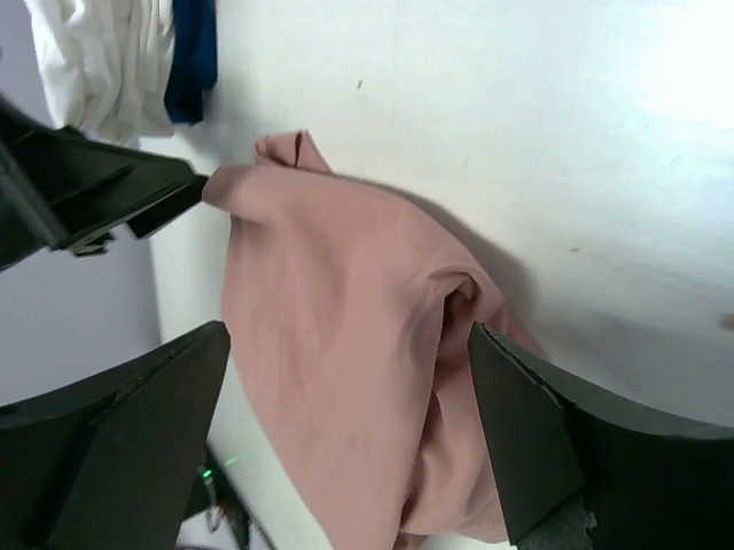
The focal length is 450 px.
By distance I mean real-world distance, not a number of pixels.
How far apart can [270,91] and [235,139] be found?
0.260ft

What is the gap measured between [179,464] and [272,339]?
0.213 metres

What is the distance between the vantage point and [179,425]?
110 millimetres

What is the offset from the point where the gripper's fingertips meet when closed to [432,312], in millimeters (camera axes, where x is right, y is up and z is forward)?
(34, 4, 40)

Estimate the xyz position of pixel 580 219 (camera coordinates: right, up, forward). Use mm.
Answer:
(84, 24, 175)

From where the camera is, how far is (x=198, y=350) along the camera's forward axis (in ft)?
0.400

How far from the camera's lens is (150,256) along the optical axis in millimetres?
787

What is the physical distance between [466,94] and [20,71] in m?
0.652

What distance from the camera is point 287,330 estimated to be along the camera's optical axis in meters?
0.307

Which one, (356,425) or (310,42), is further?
(310,42)

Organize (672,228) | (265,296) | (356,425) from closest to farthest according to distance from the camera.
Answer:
(672,228) < (356,425) < (265,296)

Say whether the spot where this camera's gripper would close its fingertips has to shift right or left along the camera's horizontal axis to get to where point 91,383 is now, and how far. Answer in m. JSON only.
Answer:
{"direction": "left", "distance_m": 0.050}

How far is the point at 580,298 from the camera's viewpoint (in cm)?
18.1

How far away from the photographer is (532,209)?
0.190 meters

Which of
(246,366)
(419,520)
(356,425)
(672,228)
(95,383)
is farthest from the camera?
(246,366)

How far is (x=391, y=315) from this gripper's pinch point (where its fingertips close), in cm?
6.2

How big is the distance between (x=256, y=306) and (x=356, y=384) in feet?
0.414

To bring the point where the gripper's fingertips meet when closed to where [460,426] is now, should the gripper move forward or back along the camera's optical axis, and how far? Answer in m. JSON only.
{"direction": "forward", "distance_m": 0.052}

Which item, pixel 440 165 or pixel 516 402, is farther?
pixel 440 165

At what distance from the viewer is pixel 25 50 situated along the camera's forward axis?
0.575 m

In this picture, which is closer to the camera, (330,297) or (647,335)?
(647,335)

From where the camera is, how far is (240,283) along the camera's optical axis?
13.91 inches

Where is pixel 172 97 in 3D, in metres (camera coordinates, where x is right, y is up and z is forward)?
(-0.177, 0.167, 0.404)

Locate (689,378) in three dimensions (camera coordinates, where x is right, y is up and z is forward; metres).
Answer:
(0.113, -0.034, 0.155)

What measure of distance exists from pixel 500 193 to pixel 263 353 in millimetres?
212

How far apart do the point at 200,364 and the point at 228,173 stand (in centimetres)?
21.8

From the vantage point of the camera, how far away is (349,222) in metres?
0.247
